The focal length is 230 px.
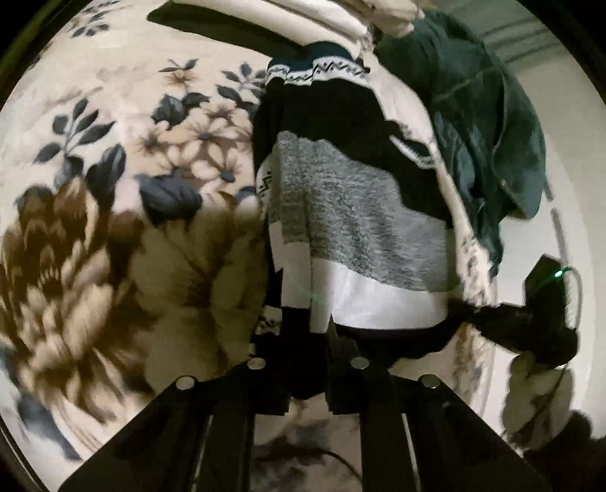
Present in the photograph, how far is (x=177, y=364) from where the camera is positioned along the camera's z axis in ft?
0.40

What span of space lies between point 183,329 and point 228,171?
0.12m

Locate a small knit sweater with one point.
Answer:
(341,211)

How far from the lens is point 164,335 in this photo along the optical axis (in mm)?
122

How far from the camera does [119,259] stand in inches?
4.40

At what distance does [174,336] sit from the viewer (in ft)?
0.41

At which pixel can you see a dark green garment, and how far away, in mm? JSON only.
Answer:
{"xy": [484, 125], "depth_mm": 433}

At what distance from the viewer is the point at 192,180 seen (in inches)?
5.89

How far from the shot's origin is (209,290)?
0.15 metres

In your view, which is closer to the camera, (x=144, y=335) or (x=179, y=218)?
(x=144, y=335)

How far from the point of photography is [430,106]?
43.8 cm

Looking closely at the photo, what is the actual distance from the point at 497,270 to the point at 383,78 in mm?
665

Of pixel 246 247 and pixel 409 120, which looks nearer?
pixel 246 247

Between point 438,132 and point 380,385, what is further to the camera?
point 438,132

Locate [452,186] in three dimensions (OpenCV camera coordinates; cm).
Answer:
(34.4, -16.1, 44.6)

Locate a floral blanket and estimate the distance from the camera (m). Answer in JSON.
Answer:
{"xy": [113, 189], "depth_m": 0.113}

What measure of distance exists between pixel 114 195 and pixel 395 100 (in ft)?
1.64

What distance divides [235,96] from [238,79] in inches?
1.21

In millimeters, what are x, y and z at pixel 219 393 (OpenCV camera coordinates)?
(-26, 43, 60)

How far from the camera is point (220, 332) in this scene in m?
0.14
